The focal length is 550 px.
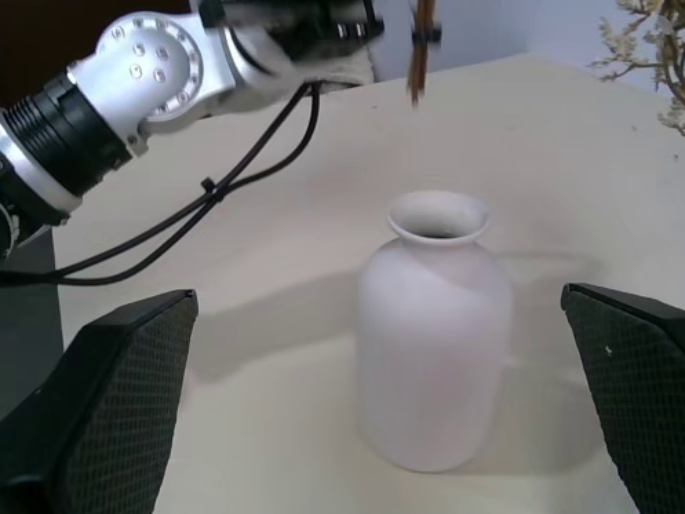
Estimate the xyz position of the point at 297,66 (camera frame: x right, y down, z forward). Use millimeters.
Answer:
(-22, -94, 268)

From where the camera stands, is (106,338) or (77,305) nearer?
(106,338)

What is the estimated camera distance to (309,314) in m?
0.388

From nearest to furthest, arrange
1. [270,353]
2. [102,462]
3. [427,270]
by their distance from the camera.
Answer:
[102,462] → [427,270] → [270,353]

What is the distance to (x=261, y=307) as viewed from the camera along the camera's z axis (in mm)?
396

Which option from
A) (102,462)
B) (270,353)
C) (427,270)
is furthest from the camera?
(270,353)

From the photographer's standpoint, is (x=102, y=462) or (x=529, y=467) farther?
(x=529, y=467)

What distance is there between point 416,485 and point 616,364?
0.709 feet

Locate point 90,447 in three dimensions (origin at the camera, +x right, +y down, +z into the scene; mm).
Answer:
(-28, 21, 60)

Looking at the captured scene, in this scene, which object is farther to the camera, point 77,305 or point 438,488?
point 77,305

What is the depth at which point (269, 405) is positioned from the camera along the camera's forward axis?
1.054ft

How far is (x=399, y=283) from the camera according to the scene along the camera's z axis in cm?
23.9

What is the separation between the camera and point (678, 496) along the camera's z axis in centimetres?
6.9

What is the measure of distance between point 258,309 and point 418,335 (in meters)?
0.181

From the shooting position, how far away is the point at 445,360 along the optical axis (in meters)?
0.241

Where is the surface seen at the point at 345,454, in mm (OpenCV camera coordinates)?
(2, 106, 293)

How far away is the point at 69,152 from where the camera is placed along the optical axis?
0.265 m

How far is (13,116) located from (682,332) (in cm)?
29.0

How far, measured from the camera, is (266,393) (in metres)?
0.329

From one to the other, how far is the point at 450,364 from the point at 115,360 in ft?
0.633

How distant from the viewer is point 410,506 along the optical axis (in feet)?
0.876

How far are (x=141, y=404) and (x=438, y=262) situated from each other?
173 mm
